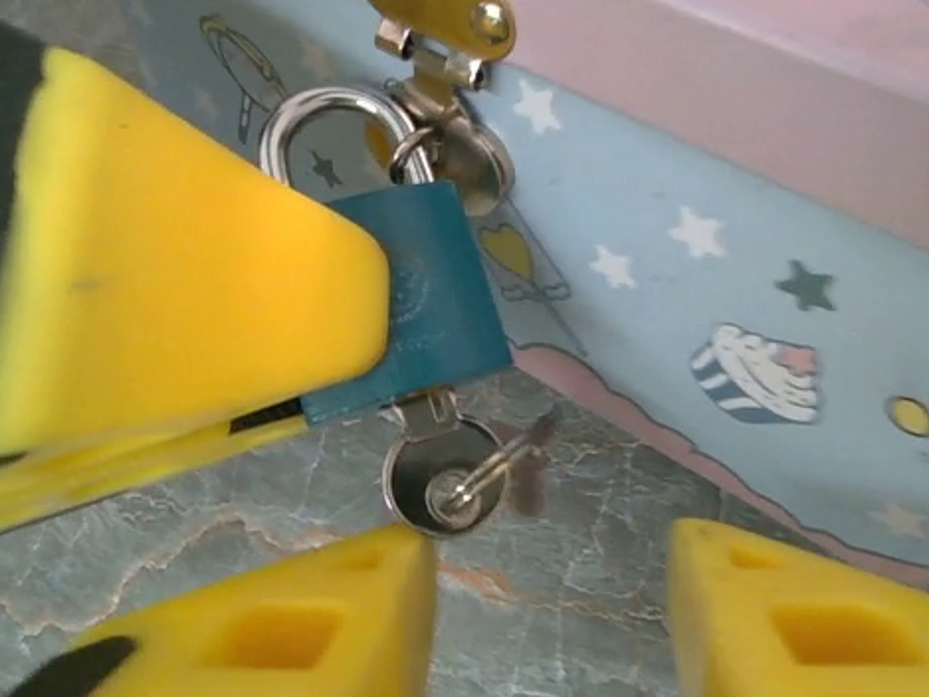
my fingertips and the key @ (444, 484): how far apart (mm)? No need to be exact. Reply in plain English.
The fingertips are 16 millimeters from the key @ (444, 484).
